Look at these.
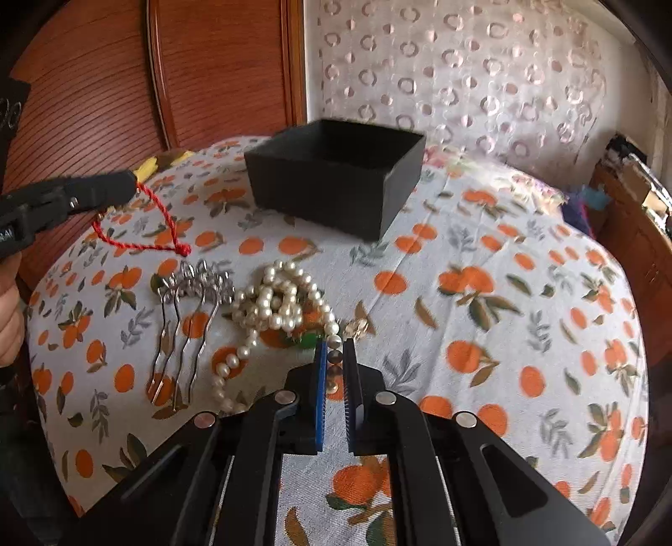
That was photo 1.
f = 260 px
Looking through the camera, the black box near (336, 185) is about 17.1 centimetres away.
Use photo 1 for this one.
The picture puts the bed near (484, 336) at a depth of 13.8 centimetres.
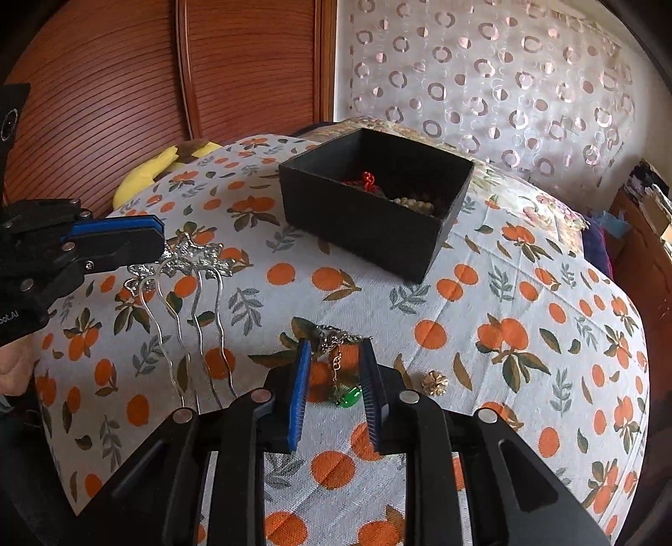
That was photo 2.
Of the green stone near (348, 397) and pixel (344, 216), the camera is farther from pixel (344, 216).
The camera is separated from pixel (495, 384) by 12.7 centimetres.
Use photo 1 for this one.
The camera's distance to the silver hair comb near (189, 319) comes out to 15.0 centimetres.
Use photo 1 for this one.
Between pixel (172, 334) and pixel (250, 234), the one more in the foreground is pixel (172, 334).
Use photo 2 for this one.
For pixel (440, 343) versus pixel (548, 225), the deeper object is pixel (548, 225).
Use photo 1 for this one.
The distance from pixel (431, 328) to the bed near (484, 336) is 3.5 centimetres.
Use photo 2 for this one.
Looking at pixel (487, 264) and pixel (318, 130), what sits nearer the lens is pixel (487, 264).
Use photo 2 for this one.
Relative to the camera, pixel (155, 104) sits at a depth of 52.2 centimetres.
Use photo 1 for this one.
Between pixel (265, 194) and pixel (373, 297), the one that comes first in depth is pixel (373, 297).
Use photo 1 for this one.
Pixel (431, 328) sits 14.3 centimetres from the camera.
